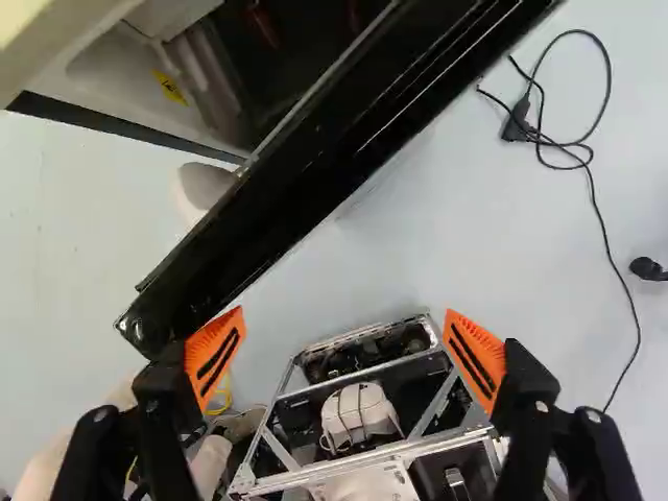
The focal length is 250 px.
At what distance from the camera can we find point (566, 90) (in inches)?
30.27

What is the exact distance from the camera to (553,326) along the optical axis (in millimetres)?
960

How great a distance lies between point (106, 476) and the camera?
0.285 feet

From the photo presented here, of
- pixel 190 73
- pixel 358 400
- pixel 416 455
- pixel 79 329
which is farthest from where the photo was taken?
pixel 79 329

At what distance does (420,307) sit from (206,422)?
1122 mm

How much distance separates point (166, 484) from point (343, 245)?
857mm

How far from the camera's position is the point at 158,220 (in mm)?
939

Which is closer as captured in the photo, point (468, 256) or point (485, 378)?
point (485, 378)

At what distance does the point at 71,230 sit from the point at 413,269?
1364mm

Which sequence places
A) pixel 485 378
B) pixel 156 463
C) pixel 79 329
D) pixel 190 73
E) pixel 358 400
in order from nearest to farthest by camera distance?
pixel 156 463, pixel 485 378, pixel 190 73, pixel 358 400, pixel 79 329

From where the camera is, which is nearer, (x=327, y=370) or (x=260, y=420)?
(x=327, y=370)

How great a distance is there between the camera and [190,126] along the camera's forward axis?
271 mm

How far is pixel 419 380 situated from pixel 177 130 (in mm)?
721

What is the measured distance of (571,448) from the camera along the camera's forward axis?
10.2cm

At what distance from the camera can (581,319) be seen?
3.109ft

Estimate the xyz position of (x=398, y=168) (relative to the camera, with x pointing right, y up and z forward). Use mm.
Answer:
(188, 319, 871)

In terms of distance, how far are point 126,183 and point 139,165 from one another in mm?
87

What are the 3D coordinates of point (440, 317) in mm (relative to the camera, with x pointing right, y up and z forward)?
(378, -226, 975)

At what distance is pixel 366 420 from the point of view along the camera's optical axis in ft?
1.866

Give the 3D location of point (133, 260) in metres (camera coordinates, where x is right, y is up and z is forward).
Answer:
(-0.839, -0.002, 0.983)

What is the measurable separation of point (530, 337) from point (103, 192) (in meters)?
1.739

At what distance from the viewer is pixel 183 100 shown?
268 mm

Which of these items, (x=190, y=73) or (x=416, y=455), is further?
(x=416, y=455)
